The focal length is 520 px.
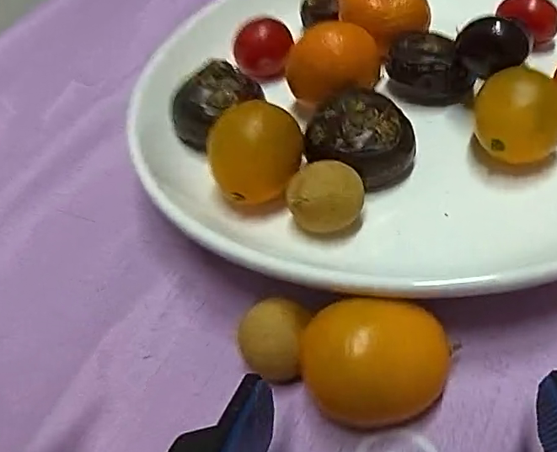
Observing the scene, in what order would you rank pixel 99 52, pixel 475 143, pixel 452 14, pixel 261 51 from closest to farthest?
pixel 475 143 → pixel 261 51 → pixel 452 14 → pixel 99 52

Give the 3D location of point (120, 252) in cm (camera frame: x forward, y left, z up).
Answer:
(21.1, 6.7, -1.0)

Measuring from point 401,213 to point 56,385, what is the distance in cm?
14.3

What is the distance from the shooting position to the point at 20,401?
17.2cm

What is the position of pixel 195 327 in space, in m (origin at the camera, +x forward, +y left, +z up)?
(0.178, 0.030, -0.034)

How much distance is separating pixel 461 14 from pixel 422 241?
0.167 metres

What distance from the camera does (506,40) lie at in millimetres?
178

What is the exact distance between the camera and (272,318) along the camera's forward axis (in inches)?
5.86

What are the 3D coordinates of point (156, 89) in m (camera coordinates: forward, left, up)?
(0.234, 0.059, 0.063)

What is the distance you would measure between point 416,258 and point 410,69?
0.293ft

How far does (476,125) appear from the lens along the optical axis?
0.584ft

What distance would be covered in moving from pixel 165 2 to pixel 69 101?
12.0 centimetres

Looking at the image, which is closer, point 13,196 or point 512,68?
point 512,68

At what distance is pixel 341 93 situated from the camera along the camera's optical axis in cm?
19.5

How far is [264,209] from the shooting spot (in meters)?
0.195

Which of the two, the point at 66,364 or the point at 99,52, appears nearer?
the point at 66,364

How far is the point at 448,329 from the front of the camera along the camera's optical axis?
154 millimetres

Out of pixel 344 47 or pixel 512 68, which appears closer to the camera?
pixel 512 68

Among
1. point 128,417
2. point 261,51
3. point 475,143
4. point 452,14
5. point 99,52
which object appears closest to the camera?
point 128,417

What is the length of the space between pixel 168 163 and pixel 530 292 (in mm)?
144

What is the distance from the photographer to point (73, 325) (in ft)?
0.624

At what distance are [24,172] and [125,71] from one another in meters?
0.095

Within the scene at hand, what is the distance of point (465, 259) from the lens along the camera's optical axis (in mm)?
161
